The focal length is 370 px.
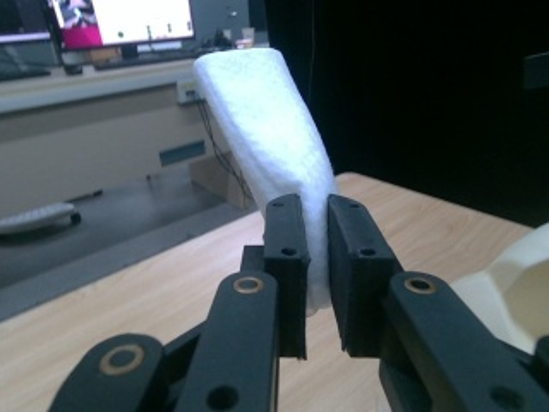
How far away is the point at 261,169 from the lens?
0.363 ft

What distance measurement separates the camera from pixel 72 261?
150.0cm

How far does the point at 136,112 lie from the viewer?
4.465ft

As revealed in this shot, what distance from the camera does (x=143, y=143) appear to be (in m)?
1.417

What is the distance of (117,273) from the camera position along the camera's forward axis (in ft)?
1.556

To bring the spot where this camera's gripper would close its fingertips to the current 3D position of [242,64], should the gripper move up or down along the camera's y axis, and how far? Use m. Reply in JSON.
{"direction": "up", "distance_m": 0.055}

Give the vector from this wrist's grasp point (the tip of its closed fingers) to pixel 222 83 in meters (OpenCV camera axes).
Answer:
(-0.027, -0.047, 0.010)

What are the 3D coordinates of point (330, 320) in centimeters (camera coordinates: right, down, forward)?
(5.7, 11.7, 38.0)

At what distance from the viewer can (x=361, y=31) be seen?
45.01 inches

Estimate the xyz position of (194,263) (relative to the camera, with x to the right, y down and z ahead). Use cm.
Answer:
(-10.4, 7.5, 48.4)

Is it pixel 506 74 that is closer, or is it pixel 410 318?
pixel 410 318

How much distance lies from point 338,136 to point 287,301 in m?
1.338

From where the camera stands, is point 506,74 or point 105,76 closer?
point 506,74

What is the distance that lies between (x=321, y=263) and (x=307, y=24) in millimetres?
1342

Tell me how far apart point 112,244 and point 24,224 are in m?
0.419

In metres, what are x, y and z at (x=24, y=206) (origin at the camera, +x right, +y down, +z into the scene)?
(-0.855, 0.003, 1.259)

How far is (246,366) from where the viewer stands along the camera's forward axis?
52mm

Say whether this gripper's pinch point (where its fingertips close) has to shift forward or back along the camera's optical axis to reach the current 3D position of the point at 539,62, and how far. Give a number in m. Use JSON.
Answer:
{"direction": "forward", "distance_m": 0.167}

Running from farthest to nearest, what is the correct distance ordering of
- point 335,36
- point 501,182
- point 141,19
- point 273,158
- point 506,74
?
point 141,19
point 335,36
point 501,182
point 506,74
point 273,158

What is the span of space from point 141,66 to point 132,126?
26.1 centimetres

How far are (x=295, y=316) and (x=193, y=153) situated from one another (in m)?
1.533

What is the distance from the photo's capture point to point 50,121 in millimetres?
1213

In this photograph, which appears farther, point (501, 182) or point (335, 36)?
point (335, 36)

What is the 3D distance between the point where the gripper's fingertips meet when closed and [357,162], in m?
1.269

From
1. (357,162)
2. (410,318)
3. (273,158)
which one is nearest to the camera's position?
(410,318)

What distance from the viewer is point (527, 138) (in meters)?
0.867

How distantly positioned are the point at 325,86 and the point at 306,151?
130.5 cm
